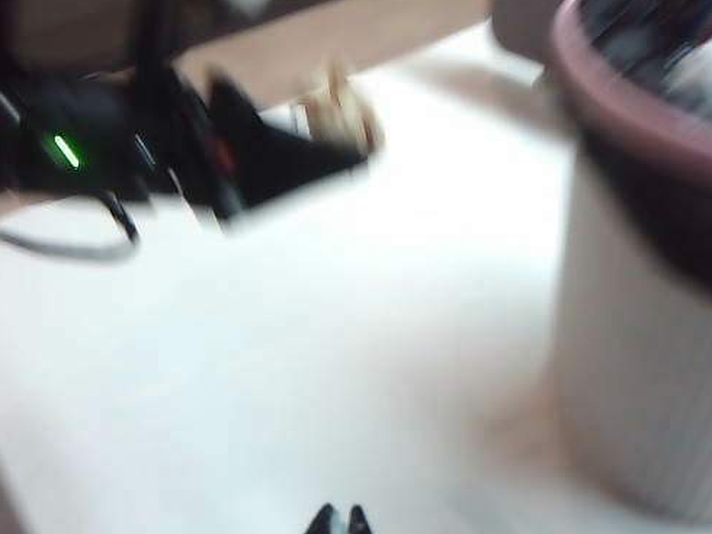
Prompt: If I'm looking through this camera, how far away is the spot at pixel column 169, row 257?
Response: About 626 mm

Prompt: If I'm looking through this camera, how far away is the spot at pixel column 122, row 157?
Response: About 279 mm

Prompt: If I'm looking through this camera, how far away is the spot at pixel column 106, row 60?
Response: About 2768 mm

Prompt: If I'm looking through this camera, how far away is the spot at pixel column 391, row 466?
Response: About 441 mm

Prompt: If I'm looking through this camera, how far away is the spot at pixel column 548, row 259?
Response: About 584 mm

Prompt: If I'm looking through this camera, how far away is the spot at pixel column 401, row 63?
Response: About 913 mm

